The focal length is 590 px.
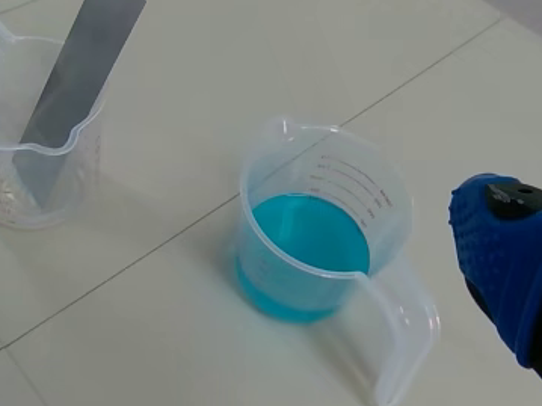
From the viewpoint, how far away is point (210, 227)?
0.380m

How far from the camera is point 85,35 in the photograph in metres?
0.323

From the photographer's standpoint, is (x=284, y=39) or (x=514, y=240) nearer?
(x=514, y=240)

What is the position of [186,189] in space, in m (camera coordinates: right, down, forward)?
(-0.056, -0.009, 0.394)

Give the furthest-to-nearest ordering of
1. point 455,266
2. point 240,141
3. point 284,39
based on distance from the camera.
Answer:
point 284,39, point 240,141, point 455,266

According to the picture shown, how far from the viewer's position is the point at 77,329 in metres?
0.330

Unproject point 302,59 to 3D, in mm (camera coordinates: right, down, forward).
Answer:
(26, -119, 485)

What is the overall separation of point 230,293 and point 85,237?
0.095m

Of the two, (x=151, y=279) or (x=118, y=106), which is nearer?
(x=151, y=279)

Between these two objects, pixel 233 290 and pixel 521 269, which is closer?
pixel 521 269

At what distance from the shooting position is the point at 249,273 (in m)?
0.329

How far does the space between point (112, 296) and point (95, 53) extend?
5.43 inches

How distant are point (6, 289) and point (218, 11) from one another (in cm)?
29.3

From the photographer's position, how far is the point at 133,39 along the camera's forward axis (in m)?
0.470

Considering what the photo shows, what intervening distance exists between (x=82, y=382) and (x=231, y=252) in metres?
0.114

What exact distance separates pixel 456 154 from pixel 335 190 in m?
0.145

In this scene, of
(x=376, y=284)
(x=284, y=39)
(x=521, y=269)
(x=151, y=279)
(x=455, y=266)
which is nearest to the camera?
(x=521, y=269)

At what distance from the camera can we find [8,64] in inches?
13.54

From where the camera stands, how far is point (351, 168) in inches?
13.17

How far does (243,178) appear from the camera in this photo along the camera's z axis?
11.66 inches

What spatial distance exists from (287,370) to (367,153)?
12.9 centimetres

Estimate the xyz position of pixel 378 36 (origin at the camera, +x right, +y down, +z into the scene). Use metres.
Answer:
(0.094, -0.147, 0.516)

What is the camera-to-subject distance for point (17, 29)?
1.489ft
